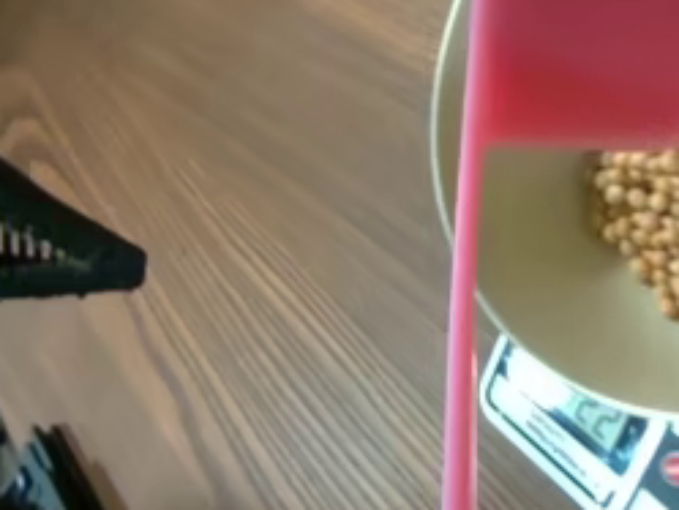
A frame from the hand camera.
Question: Roughly how far is the spot at pixel (189, 429) from the spot at pixel (571, 486) in the actual scene? Give it in inches. Format: JSON
Answer: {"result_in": 11.1}

Question: whether the spot at pixel (12, 39) is farther from the viewer than the spot at pixel (631, 486)
Format: JSON
Answer: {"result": true}

Question: Find the real distance, not the image one, between the spot at pixel (192, 75) and the spot at pixel (508, 293). Give it in inches. Format: JSON
Answer: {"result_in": 15.1}

Question: Identify the one closer to the camera: the spot at pixel (342, 432) or the spot at pixel (189, 429). Format: JSON
Answer: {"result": "spot at pixel (342, 432)"}

Question: Quick sanity check: the spot at pixel (508, 293) more than 5 in out from the camera? Format: JSON
Answer: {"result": true}

Question: How far from the camera would you say the spot at pixel (571, 486) is? Give it in inches. Format: JSON
Answer: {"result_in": 12.3}

Question: is the camera less than 40 in away from the spot at pixel (192, 75)
Format: JSON
Answer: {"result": true}

